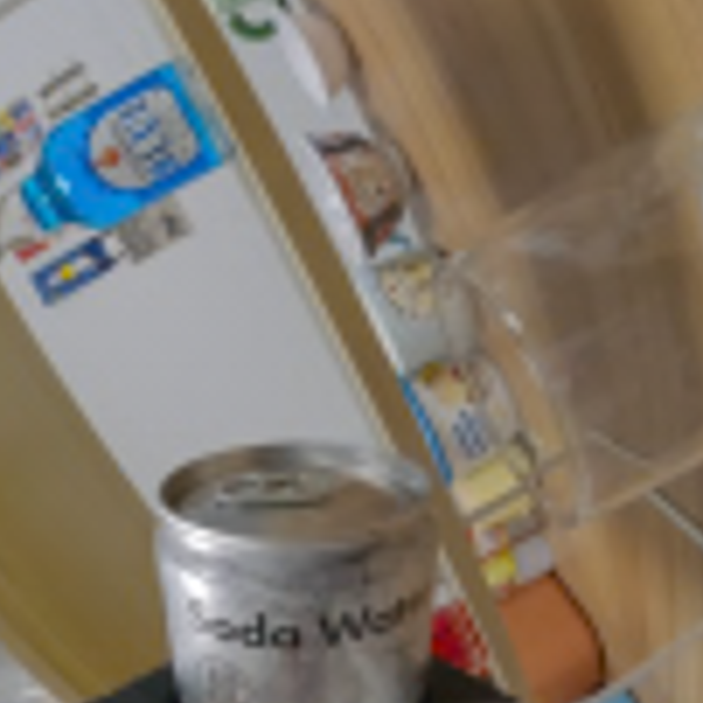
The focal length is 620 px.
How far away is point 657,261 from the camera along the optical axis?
95 millimetres

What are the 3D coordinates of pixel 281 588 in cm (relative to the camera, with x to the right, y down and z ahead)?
(-1.0, 3.7, 8.9)

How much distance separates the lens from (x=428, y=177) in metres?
0.548

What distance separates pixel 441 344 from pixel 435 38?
331 millimetres

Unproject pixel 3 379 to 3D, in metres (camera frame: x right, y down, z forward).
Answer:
(-0.179, 0.014, 0.278)

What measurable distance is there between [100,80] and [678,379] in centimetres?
200.9

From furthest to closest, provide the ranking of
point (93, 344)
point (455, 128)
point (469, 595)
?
point (93, 344)
point (455, 128)
point (469, 595)

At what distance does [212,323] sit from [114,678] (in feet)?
6.049

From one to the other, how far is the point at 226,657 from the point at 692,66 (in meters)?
0.227

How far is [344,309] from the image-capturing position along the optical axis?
175 mm

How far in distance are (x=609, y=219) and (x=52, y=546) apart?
262 mm

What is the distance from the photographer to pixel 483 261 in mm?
110

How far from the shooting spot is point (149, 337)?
6.531 feet

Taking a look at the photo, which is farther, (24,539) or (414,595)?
(24,539)

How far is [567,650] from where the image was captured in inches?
27.35

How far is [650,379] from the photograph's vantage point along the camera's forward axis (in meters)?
0.094

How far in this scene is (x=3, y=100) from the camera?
163.3 centimetres

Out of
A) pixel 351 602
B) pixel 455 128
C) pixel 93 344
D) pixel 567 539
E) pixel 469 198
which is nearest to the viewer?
pixel 351 602

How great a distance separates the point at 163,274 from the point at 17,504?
1.792 metres

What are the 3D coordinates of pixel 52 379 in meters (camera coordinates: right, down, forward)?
(-0.181, 0.017, 0.338)

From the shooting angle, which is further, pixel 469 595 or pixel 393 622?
pixel 469 595

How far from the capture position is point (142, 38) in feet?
5.524

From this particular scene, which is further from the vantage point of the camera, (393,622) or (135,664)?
(135,664)
